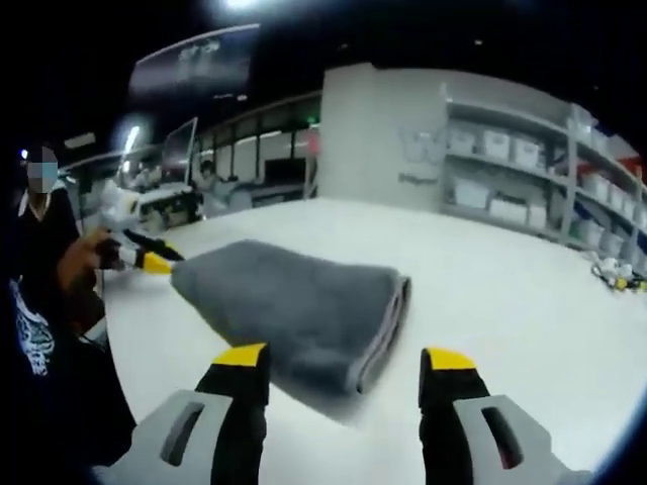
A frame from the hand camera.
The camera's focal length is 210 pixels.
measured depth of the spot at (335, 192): 3.262 metres
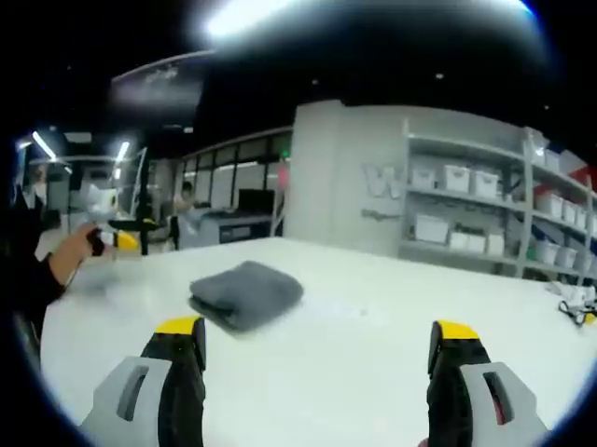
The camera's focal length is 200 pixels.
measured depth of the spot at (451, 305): 0.403 metres
